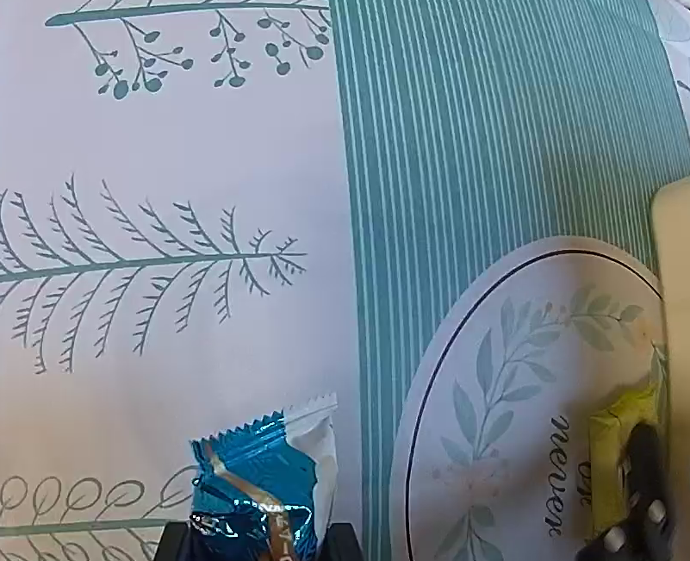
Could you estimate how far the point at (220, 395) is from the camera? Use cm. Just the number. 16.5
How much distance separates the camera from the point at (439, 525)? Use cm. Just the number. 18.6
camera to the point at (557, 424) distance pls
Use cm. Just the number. 21.0
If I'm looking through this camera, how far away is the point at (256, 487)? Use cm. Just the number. 9.6
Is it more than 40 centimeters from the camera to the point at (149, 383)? no
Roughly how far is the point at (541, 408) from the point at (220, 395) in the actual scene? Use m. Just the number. 0.131
